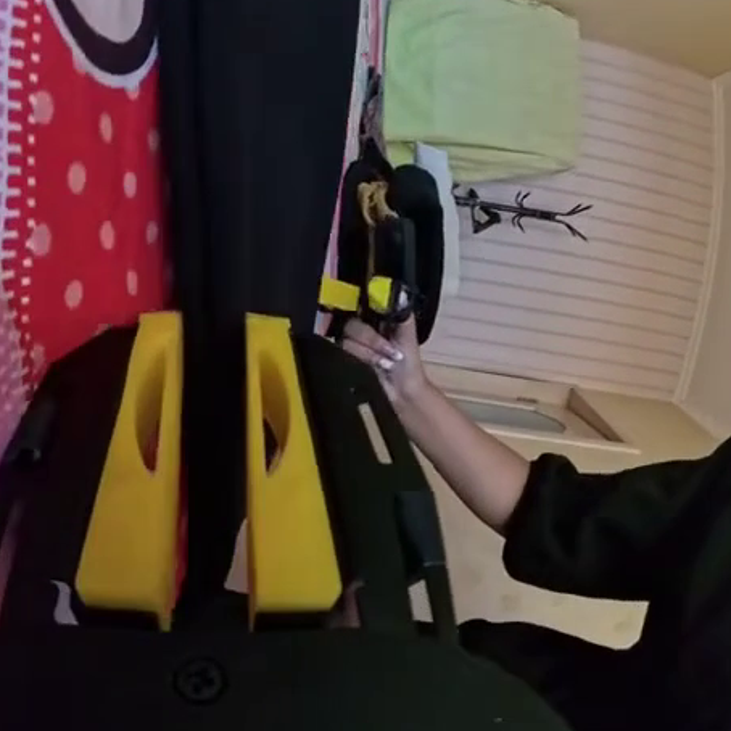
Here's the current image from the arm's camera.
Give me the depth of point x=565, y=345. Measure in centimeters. 317.2 centimeters
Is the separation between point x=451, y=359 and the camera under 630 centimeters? yes
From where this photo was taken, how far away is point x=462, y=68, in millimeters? 2216 millimeters
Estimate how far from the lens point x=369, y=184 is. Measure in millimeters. 926 millimeters
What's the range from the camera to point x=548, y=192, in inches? 107.7 inches
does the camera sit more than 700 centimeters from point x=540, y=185 no
